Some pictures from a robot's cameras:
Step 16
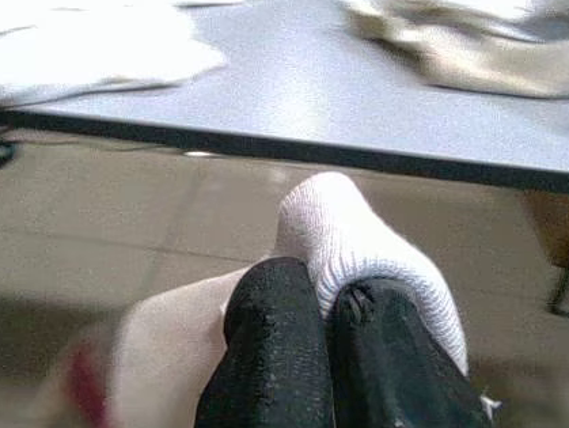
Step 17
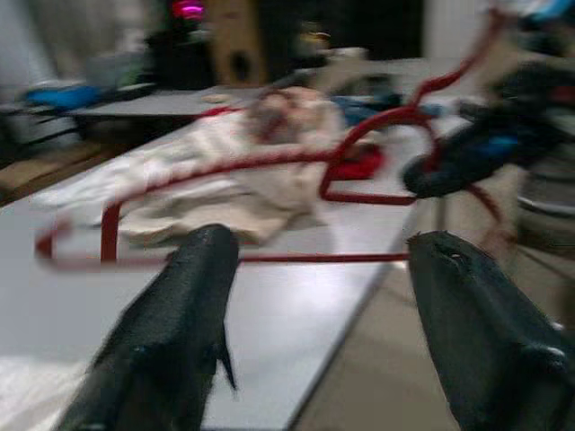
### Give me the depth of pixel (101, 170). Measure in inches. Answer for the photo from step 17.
29 inches

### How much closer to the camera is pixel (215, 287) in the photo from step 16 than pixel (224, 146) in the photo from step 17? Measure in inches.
16 inches

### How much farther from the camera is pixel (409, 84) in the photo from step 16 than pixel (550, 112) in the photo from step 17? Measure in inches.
11 inches

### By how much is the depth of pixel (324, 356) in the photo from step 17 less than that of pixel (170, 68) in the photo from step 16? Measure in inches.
6 inches

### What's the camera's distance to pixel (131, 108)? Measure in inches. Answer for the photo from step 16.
16 inches

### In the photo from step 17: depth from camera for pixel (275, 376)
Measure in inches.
12 inches

